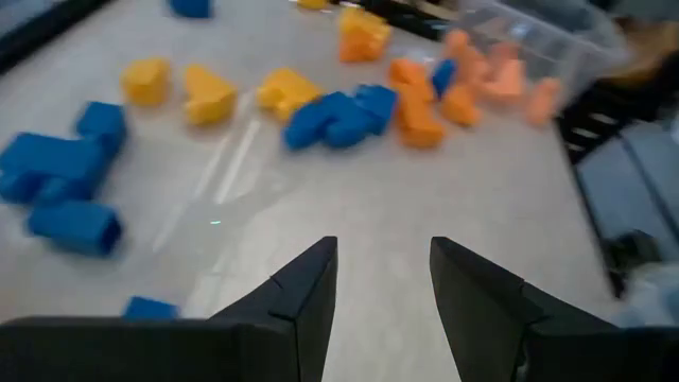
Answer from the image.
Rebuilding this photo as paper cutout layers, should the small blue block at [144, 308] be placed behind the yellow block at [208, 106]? No
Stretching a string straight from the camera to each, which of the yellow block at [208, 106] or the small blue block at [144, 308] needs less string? The small blue block
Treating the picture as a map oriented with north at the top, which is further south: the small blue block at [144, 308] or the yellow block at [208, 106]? The small blue block
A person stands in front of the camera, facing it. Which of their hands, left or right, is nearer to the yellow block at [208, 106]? Right
